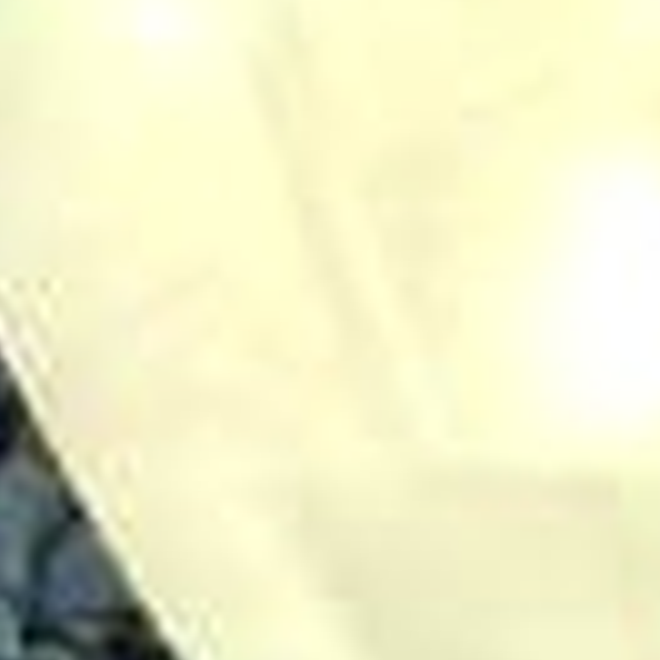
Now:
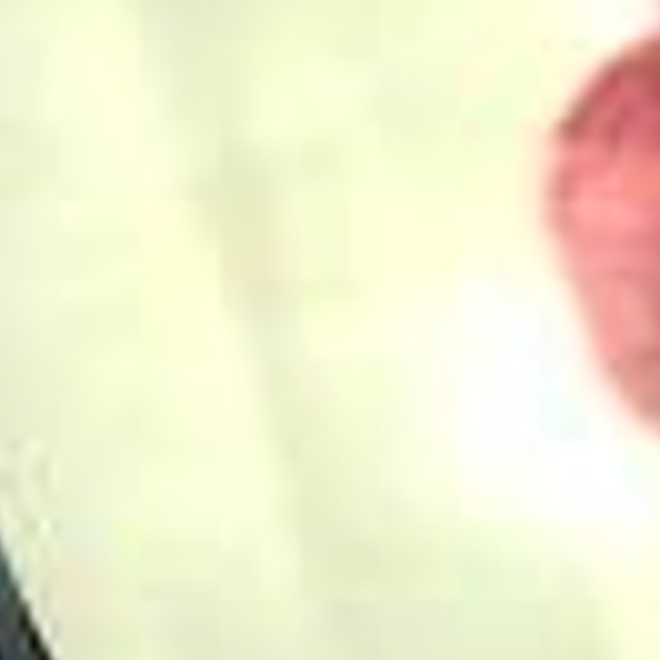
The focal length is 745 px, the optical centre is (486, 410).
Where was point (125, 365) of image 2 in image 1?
[348, 612]
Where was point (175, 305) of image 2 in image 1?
[405, 578]
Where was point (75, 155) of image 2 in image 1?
[259, 417]
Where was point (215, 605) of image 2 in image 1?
out of view
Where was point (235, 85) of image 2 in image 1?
[465, 390]
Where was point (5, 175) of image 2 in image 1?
[170, 414]
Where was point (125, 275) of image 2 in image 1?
[341, 540]
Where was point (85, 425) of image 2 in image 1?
[304, 646]
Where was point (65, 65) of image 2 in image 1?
[226, 318]
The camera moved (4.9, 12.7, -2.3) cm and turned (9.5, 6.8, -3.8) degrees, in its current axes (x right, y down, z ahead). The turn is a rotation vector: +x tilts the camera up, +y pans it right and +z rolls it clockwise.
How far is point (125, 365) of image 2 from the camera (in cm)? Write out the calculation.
Match in image 1: (348, 612)
Lens distortion: too large to triangulate
Depth by eye ~ 26.2 cm
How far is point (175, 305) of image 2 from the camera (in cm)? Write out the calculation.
Match in image 1: (405, 578)
Lens distortion: too large to triangulate
Depth by eye ~ 24.6 cm
